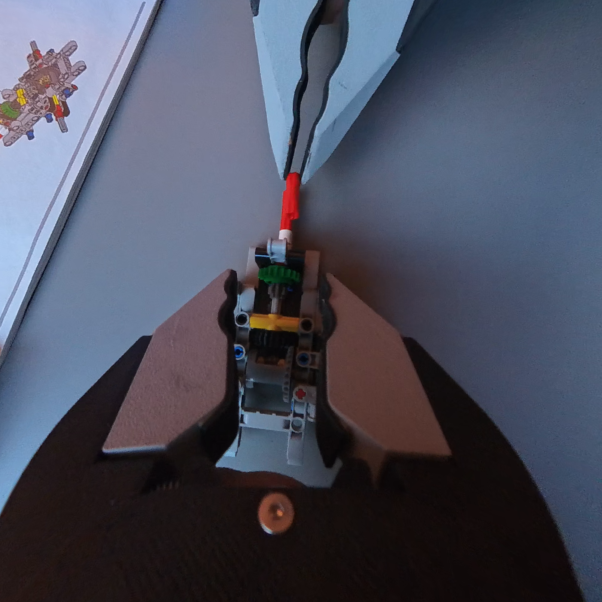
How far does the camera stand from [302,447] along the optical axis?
0.485ft

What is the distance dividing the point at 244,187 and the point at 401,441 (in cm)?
16.5

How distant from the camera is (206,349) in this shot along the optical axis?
8.6 centimetres

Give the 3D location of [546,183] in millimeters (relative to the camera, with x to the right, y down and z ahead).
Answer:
(147, -71, 196)

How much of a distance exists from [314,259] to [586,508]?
0.623ft

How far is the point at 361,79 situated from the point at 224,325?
0.388 feet

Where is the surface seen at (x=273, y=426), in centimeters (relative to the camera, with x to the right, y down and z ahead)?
(-1.5, 6.2, 14.8)

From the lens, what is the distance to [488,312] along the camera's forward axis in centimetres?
18.1

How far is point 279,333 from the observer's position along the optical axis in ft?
0.49

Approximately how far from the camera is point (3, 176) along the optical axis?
0.560 ft

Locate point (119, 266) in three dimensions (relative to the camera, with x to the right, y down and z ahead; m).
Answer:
(-0.109, -0.020, 0.172)

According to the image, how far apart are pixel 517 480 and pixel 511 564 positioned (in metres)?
0.02

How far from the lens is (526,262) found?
187mm

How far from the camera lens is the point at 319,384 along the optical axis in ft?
0.26

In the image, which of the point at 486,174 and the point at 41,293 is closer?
the point at 41,293

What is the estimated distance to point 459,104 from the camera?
0.20 m

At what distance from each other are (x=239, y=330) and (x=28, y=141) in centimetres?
18.0

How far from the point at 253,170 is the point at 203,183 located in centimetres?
3.2

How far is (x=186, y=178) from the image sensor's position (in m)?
0.18
